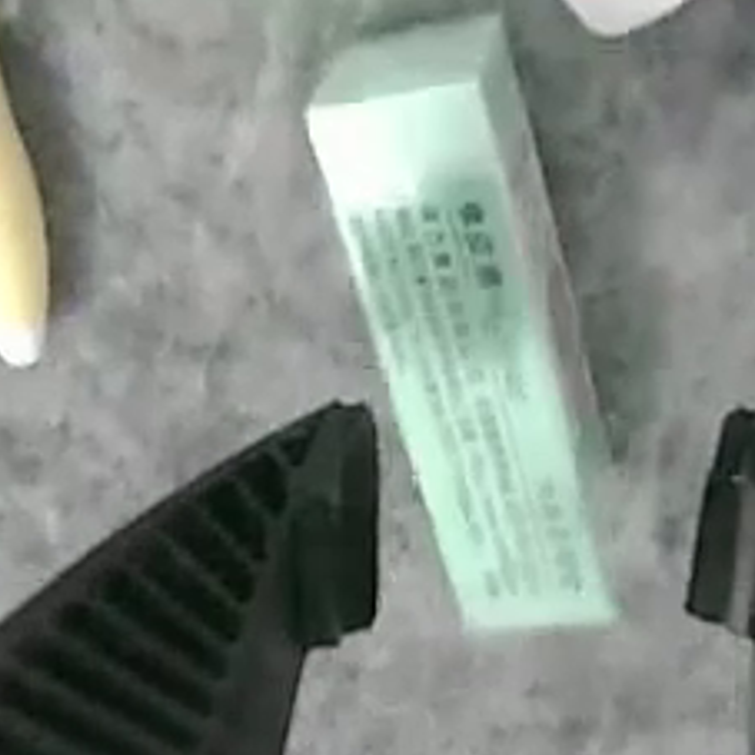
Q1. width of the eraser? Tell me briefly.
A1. Around 2.0 centimetres across.

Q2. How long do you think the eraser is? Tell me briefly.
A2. 6.3 centimetres or so.

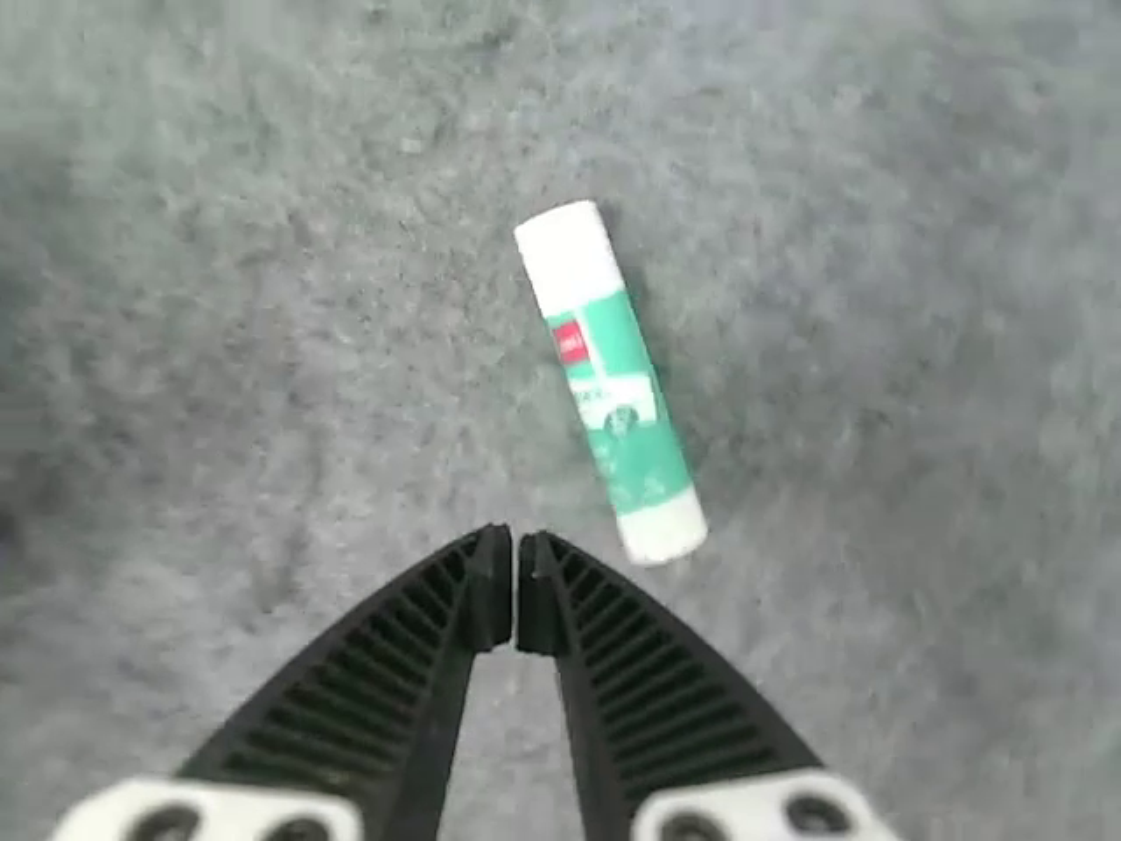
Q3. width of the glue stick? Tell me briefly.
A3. Around 1.9 centimetres across.

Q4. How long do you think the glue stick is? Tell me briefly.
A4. 8.3 centimetres or so.

